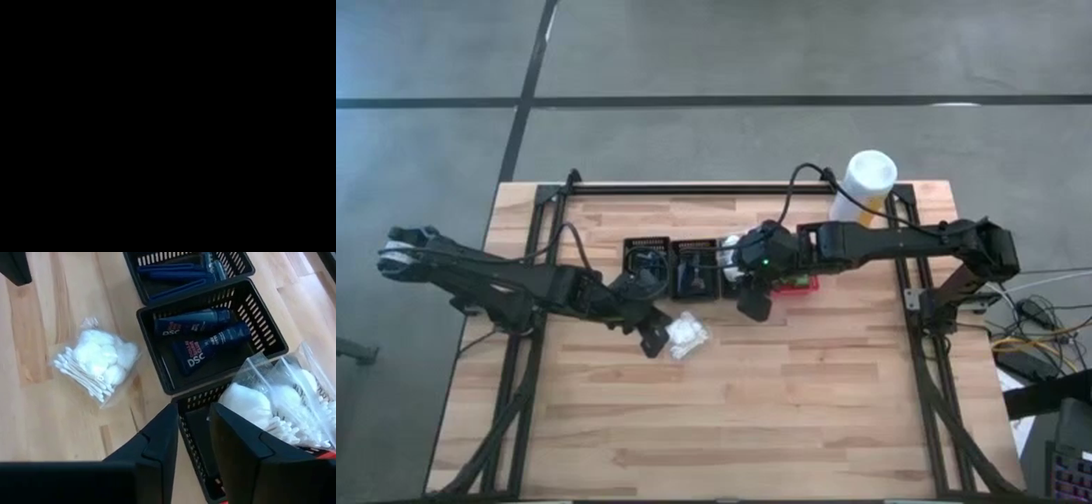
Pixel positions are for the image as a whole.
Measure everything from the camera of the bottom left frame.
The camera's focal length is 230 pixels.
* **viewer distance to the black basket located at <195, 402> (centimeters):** 28.2
